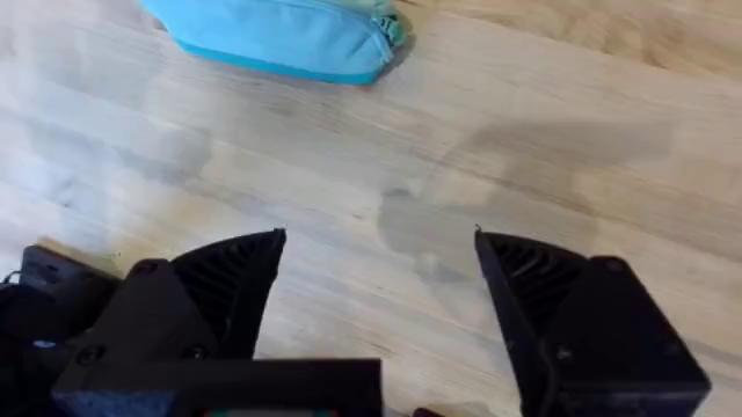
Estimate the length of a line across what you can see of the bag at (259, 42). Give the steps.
Real size ~ 20.8 cm
Endpoints: (176, 42), (402, 42)
Size in the image = 402 - 176 = 226 px
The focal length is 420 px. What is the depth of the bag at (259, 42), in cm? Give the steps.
Depth = focal length * real size / size in the image = 420 * 20.8 / 226 = 38.7 cm
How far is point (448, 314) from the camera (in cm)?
42.4
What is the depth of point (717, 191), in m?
0.362
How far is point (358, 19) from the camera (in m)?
0.334
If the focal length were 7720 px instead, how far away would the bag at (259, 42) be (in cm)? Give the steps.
Depth = focal length * real size / size in the image = 7720 * 20.8 / 226 = 710.5 cm
